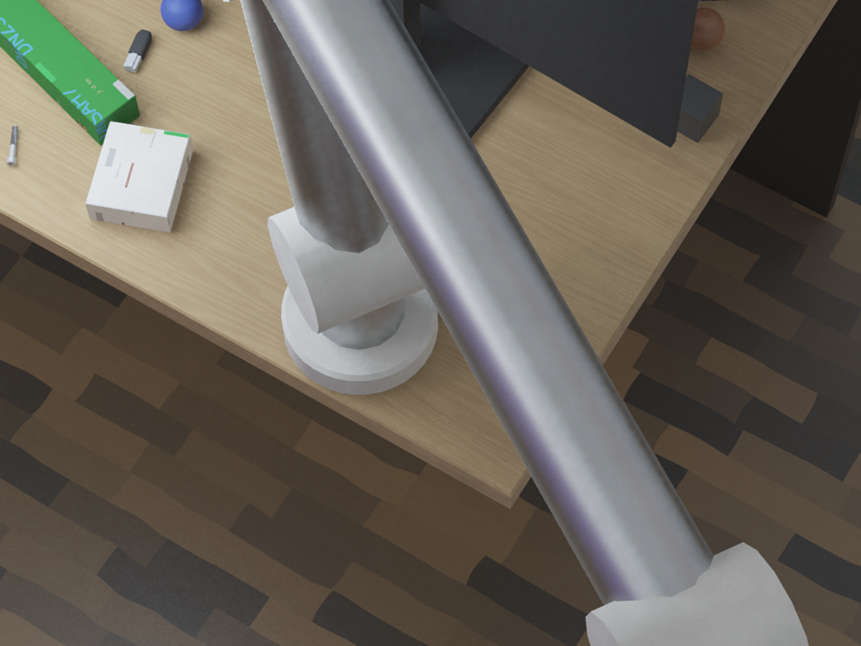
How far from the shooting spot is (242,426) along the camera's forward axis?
279.8 cm

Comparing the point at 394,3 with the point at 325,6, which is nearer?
the point at 325,6

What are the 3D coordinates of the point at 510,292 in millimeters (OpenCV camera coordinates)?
(53, -20, 1592)

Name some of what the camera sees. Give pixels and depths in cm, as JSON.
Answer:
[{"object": "plug", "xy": [138, 50], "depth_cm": 221.4}, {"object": "box", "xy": [139, 176], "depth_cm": 213.4}]

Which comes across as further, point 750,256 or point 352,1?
point 750,256

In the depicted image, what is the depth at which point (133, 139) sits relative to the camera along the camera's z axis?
7.059 ft

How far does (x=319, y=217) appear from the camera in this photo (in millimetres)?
1896

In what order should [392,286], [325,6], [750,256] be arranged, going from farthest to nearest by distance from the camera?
[750,256]
[392,286]
[325,6]

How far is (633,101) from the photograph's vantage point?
6.681 feet

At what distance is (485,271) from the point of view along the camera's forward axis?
1.60 meters

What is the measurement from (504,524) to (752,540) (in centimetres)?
28.4

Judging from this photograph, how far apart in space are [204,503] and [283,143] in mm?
974

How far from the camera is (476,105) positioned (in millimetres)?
2187

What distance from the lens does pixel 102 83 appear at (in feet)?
7.12

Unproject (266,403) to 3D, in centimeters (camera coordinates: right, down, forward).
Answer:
(-19.3, 9.5, 281.1)

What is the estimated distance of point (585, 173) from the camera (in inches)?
85.25

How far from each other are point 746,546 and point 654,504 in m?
0.07

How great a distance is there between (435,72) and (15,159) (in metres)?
0.39
